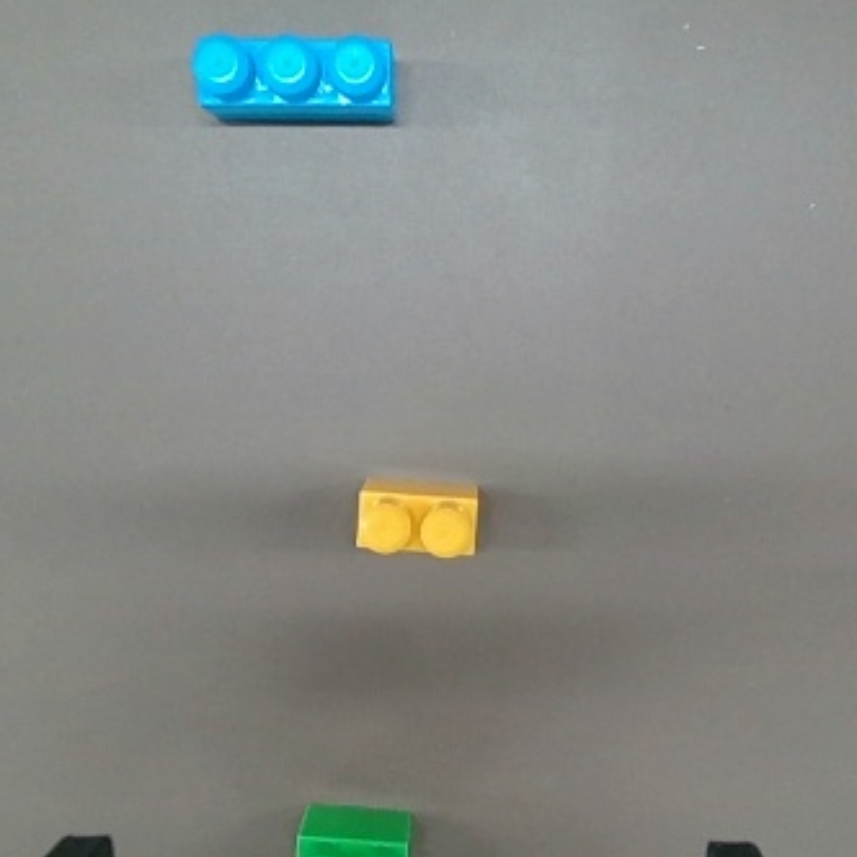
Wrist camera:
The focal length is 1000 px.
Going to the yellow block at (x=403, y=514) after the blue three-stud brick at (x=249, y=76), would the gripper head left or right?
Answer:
right
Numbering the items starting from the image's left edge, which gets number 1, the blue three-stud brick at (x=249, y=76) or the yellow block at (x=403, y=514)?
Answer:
the blue three-stud brick
